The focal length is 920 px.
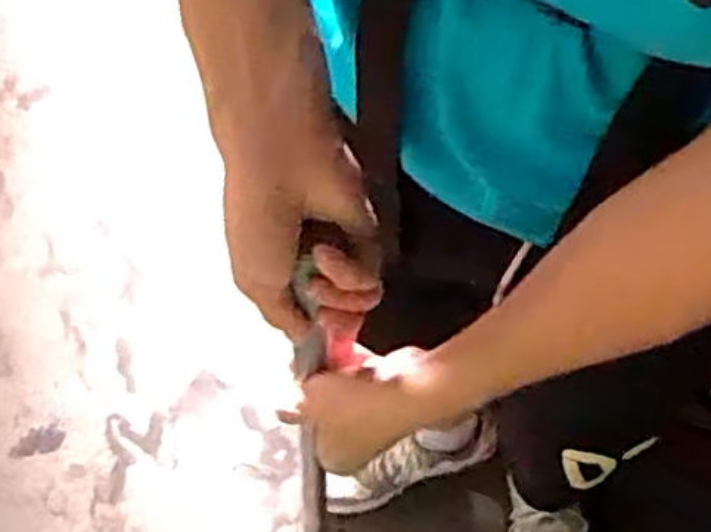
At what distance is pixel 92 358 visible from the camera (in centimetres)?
130.7

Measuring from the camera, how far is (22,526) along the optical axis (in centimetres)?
122.0

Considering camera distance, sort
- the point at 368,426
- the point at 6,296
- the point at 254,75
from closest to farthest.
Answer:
1. the point at 254,75
2. the point at 368,426
3. the point at 6,296

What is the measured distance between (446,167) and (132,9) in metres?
1.157

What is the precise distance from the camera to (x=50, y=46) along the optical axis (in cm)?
152.7

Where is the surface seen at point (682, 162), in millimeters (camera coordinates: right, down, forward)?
(131, -41, 378)

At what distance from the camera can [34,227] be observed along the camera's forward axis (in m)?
1.407

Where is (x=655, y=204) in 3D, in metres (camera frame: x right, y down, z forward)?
(0.121, -0.024, 0.378)

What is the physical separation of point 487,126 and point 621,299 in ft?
0.471

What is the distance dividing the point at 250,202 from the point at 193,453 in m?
0.898

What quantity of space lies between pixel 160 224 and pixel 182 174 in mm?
87

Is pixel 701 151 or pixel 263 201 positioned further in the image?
pixel 263 201

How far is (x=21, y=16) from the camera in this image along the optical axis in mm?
1544

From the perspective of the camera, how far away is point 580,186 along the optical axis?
46.7 centimetres

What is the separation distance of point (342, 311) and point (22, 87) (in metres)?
1.195

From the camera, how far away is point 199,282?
1.349 meters

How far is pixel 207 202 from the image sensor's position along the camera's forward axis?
4.557ft

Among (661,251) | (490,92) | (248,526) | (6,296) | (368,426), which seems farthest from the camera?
(6,296)

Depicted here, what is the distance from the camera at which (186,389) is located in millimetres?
1293

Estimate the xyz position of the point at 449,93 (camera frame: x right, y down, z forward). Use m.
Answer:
(0.047, -0.086, 0.475)

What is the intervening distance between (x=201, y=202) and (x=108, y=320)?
0.730 feet

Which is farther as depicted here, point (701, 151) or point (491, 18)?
point (491, 18)

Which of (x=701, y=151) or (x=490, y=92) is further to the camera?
(x=490, y=92)
